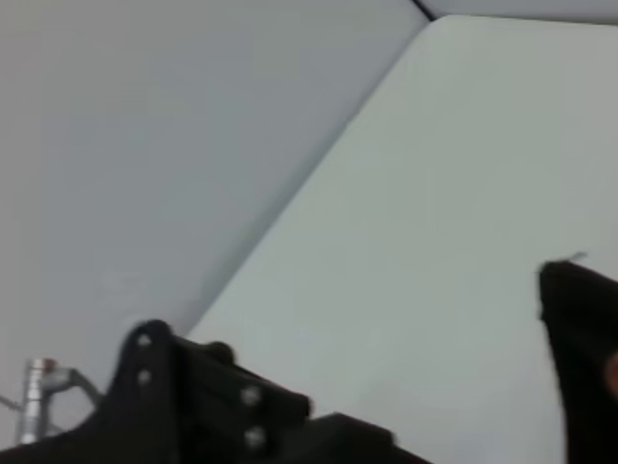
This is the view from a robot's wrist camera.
- Is the point at x=507, y=327 less than 100 cm from the camera? Yes or no?
- yes
- Is the point at x=68, y=131 less than 150 cm from the camera? Yes or no?
- yes
- Is the point at x=7, y=411 less than 100 cm from the camera? Yes or no?
- yes
- Is the point at x=570, y=32 less than 100 cm from the camera? Yes or no?
- yes
- Is the point at x=98, y=269 less than 130 cm from the camera? Yes or no?
- yes
- Is the point at x=340, y=320 less than 30 cm from the camera? Yes or no?
- no
- distance camera the point at x=400, y=421
(Unit: centimeters) No need to be exact.
- roughly 52 cm
- how far is it the point at x=340, y=320 to the point at x=7, y=411
(Unit: centimeters) No need to be exact.
- roughly 25 cm
